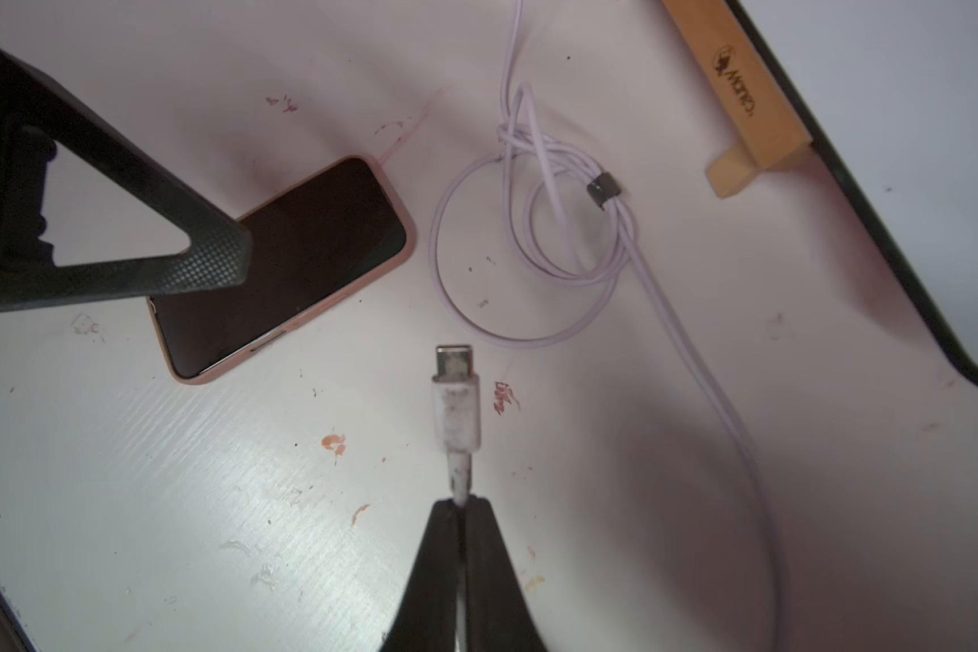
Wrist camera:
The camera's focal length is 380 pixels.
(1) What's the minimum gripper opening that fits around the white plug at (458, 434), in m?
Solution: ~0.010 metres.
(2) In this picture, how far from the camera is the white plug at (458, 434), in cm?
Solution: ~8.7 centimetres.
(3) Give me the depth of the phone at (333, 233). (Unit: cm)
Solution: ~22.7 centimetres.
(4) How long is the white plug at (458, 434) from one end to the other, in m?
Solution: ~0.036 metres.
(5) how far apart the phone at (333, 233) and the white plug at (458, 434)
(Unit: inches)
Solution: ~6.7 inches.
